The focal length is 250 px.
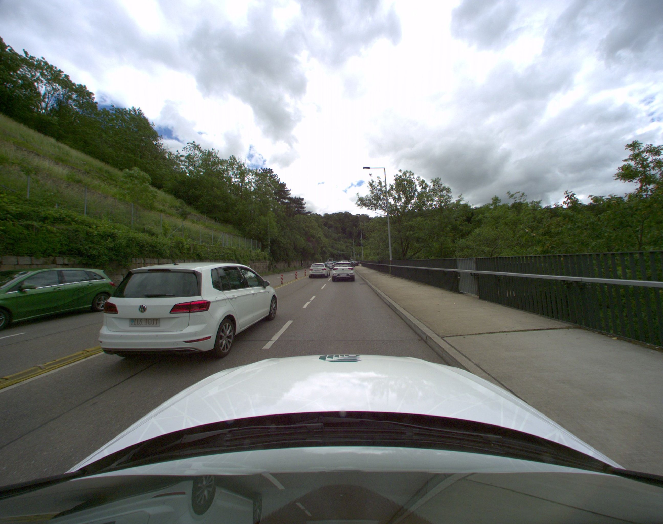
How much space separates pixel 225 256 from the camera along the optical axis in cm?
2413

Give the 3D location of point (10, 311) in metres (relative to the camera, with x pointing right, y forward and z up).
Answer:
(-8.32, 6.33, -1.29)

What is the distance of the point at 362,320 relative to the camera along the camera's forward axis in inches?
264

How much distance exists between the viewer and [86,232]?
11.1 metres

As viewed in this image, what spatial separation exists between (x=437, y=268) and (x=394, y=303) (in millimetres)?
3775

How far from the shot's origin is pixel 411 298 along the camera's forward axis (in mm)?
8855

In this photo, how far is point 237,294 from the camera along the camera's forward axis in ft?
15.3

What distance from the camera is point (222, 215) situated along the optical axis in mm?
43784

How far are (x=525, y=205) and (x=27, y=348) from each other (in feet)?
78.0

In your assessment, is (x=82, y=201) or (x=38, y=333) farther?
(x=82, y=201)

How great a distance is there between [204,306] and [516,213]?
22.7 metres

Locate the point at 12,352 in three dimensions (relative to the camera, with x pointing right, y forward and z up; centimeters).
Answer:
(-601, 460, -168)

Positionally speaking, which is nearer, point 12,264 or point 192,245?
point 12,264

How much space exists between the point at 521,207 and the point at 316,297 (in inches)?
716

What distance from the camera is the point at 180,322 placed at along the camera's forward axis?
311cm

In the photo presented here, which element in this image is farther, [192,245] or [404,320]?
[192,245]

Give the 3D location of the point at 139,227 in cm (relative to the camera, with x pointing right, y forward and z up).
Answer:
(-1283, 1614, 215)

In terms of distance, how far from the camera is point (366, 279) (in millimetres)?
18850

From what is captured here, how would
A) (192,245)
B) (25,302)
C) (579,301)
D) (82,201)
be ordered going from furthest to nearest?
(192,245) → (82,201) → (25,302) → (579,301)

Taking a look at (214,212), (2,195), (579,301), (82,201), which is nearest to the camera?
(579,301)

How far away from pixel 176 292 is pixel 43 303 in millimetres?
7485

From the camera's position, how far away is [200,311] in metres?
3.50

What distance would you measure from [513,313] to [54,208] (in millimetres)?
18999
